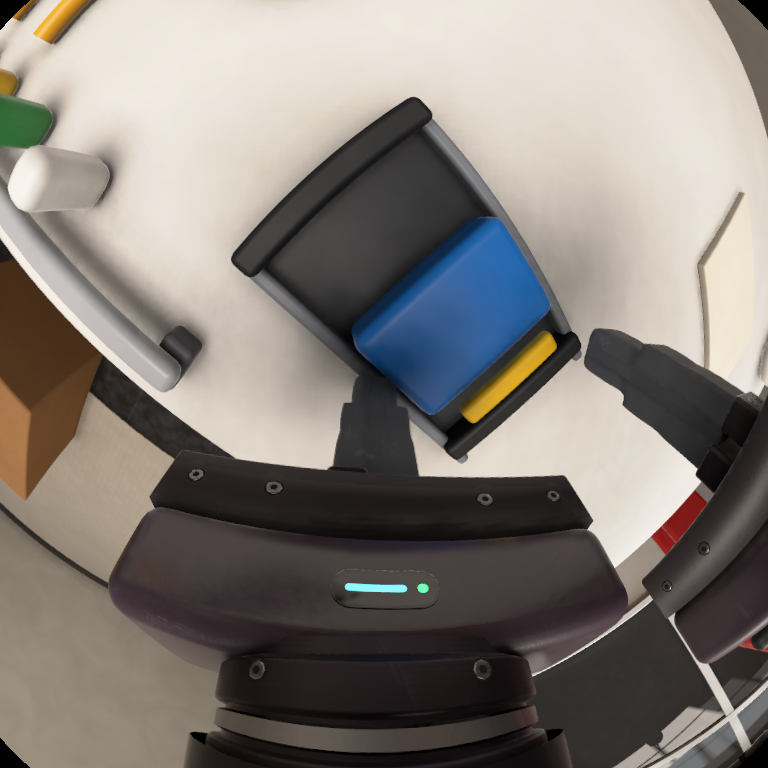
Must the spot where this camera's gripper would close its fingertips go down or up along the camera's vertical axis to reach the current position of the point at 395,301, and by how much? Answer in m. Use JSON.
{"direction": "up", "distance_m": 0.040}

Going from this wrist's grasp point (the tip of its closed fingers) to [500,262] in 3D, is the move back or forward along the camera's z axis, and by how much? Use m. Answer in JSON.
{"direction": "back", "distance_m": 0.036}

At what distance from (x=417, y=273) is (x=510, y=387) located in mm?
70

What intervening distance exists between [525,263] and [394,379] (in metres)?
0.08

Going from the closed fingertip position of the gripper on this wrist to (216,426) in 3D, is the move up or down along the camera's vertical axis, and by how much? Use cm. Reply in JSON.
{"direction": "down", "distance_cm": 2.2}

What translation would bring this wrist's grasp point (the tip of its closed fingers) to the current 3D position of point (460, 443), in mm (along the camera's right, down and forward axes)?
(52, 32, 22)

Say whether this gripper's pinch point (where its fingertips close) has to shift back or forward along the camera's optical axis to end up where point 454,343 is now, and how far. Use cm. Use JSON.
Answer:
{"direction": "back", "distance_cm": 2.2}

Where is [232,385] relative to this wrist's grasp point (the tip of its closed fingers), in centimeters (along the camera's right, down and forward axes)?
(-8.2, -0.4, 0.4)

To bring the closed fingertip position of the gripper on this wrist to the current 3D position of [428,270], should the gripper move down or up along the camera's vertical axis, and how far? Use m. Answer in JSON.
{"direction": "up", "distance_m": 0.054}

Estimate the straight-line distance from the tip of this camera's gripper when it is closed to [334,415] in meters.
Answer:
0.04

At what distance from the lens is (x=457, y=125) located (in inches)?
4.86

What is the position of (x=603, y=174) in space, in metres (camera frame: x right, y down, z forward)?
(0.149, -0.143, 0.143)

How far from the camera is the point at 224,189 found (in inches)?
4.73

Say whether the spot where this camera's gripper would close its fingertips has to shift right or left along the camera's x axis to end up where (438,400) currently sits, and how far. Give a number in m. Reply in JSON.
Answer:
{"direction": "right", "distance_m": 0.033}

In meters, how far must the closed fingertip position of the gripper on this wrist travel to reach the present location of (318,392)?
0.04

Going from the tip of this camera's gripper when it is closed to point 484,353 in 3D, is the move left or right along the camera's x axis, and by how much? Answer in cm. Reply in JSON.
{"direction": "right", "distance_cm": 5.4}

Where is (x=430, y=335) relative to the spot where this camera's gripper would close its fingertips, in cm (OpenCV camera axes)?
(2.6, -2.6, -2.6)

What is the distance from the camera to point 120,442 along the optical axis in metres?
0.93

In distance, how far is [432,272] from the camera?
12.7 centimetres
